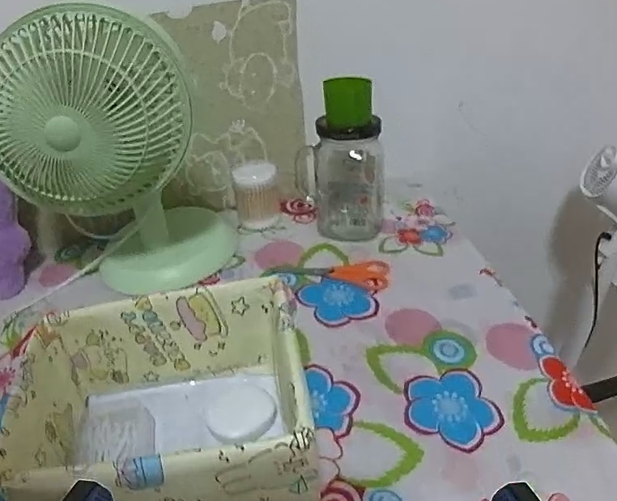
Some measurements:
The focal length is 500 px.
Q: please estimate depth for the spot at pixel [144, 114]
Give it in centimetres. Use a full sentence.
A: The z-distance from the camera to the spot at pixel [144, 114] is 39.2 cm.
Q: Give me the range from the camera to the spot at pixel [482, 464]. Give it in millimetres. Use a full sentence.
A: The estimated depth of the spot at pixel [482, 464] from the camera is 324 mm.
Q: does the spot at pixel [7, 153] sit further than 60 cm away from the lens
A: no
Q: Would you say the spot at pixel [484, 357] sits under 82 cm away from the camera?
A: yes
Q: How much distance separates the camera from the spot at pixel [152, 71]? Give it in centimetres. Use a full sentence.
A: The spot at pixel [152, 71] appears at a camera distance of 38.1 cm.
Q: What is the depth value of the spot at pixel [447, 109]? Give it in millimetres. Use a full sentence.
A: Relative to the camera, the spot at pixel [447, 109] sits at a depth of 686 mm.
